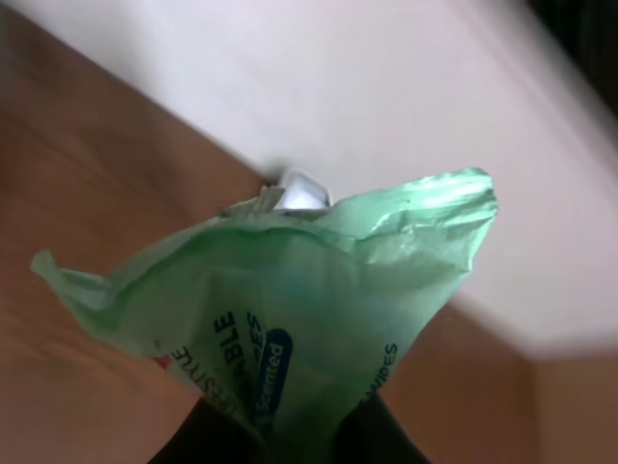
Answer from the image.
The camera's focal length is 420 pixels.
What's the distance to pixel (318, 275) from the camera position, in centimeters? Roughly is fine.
It's roughly 8 cm from the lens.
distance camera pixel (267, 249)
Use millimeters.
About 77 mm from the camera.
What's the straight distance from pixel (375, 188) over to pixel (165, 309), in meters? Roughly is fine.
Around 0.60 m, point to point.
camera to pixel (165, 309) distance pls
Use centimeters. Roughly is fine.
I'd say 7 cm.
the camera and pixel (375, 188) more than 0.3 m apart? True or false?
true
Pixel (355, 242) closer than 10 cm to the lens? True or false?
true
